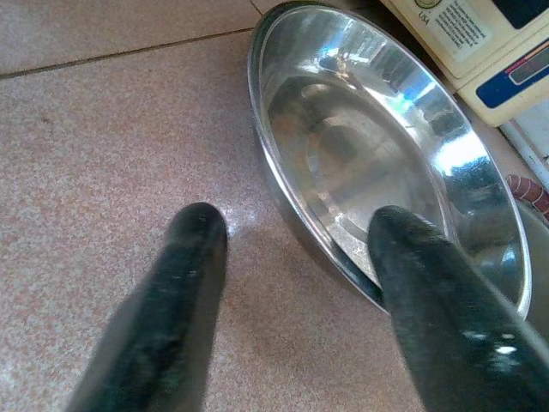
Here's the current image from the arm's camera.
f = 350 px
Operator: i need the depth for the surface at (137, 151)
In centimetres, please. Reply in plain English.
Robot: 11.8 centimeters, roughly.
Operator: What's the distance from my viewpoint to the surface at (14, 269)? In centimetres, please. Reply in plain English.
Robot: I'd estimate 8.6 centimeters.
Operator: For this image, determine the depth of the surface at (175, 237). In centimetres, please. Reply in plain English.
Robot: It's about 8.6 centimeters away.
Operator: I want to know how far the surface at (13, 63) is from the surface at (33, 156). In centimetres, please. Reply in plain English.
Robot: Straight line: 3.3 centimeters.
Operator: Checking: how far is the surface at (507, 148) from my camera right now? In centimetres, please. Reply in plain English.
Robot: Estimated at 32.3 centimeters.
Operator: Now determine: the surface at (382, 106) or the surface at (33, 156), which is farther from the camera? Reply in plain English.
Robot: The farther one is the surface at (382, 106).
Operator: How far is the surface at (13, 63) from me, looking through this camera? In centimetres, please. Reply in plain English.
Robot: Roughly 10.7 centimeters.
